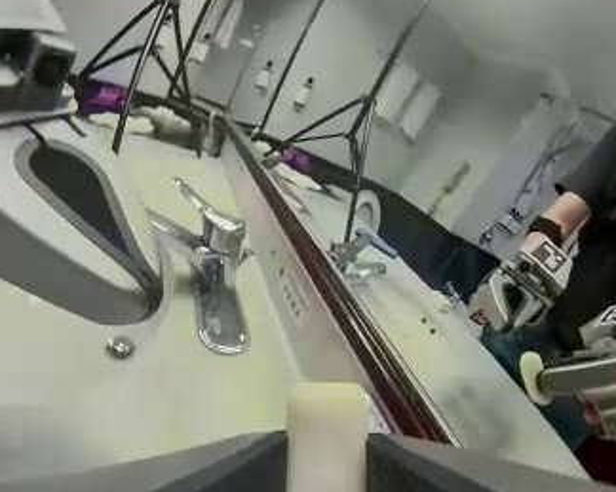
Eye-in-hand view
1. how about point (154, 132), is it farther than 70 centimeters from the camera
yep
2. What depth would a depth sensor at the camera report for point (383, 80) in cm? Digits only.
87
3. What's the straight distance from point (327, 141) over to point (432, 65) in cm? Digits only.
87
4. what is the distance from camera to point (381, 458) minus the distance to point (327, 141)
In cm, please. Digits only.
-164
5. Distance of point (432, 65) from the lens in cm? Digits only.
165
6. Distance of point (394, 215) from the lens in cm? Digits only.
212
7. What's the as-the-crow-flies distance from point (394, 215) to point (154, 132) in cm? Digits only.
166
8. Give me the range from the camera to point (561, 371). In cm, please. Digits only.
20
